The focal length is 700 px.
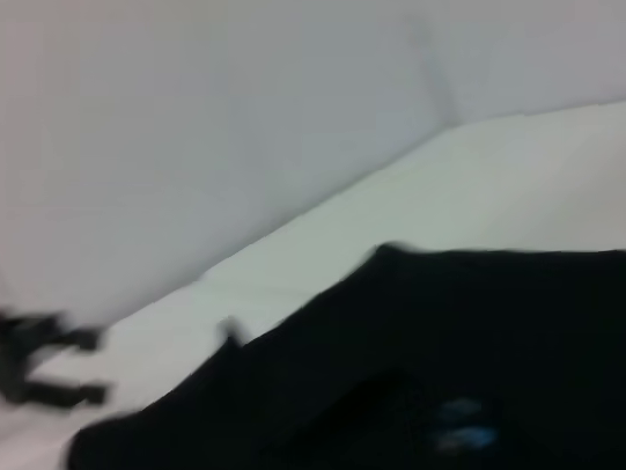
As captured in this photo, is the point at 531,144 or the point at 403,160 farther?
the point at 403,160

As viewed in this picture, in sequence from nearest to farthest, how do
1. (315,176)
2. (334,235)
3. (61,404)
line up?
1. (61,404)
2. (334,235)
3. (315,176)

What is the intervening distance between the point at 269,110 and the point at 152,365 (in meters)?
0.457

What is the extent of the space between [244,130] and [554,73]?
0.453m

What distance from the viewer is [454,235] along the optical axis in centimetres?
73.5

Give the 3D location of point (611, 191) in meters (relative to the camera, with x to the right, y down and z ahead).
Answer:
(0.292, -0.043, 0.692)

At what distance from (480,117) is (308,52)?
0.987 feet

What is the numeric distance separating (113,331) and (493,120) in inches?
26.59

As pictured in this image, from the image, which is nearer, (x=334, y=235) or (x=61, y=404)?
(x=61, y=404)

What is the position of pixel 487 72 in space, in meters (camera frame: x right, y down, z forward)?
(0.270, -0.251, 1.086)

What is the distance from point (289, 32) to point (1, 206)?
48.5 cm

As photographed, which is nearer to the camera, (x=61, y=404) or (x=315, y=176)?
(x=61, y=404)

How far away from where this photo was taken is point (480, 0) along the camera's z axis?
1035 millimetres

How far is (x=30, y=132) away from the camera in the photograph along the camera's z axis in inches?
31.27

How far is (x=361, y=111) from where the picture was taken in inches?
44.61

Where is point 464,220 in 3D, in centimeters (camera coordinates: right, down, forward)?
(16.5, -1.6, 76.6)

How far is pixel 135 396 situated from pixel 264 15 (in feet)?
1.969

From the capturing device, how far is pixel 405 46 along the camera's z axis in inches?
45.77

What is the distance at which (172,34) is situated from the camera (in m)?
0.910

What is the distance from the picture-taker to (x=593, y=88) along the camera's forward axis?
99.0 centimetres

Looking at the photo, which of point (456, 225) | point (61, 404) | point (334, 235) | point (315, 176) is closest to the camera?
point (61, 404)

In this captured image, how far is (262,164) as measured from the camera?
3.295 ft

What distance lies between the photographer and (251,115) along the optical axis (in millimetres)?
993
